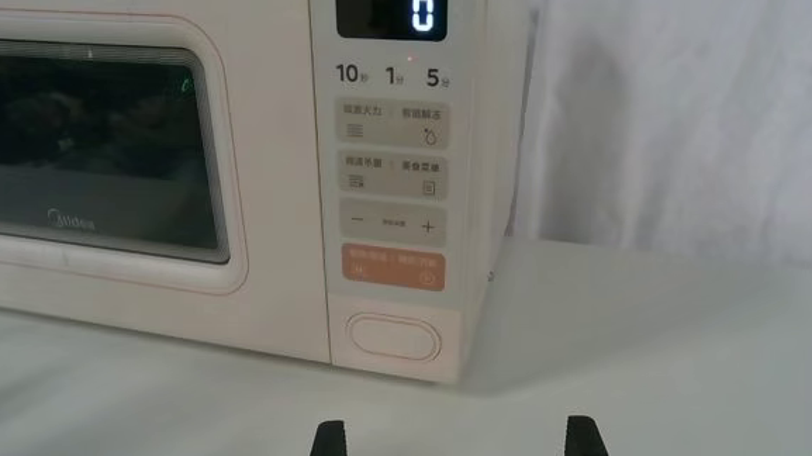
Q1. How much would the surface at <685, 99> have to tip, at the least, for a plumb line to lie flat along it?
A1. 3 deg

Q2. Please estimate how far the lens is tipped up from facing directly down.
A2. 66 deg

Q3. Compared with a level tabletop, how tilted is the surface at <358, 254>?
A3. 89 deg

